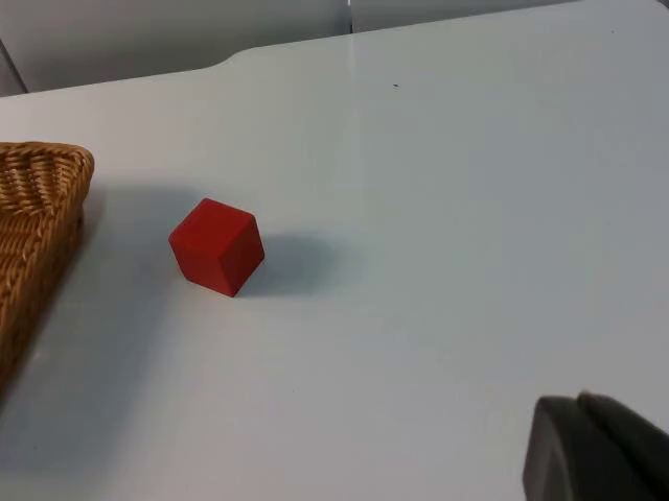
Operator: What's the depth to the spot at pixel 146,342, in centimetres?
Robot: Approx. 48.5 centimetres.
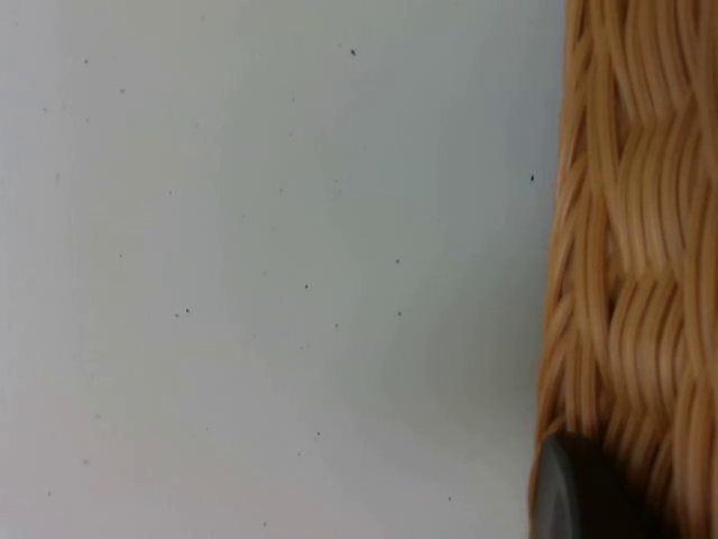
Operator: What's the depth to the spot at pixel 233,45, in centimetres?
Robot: Approx. 17.6 centimetres.
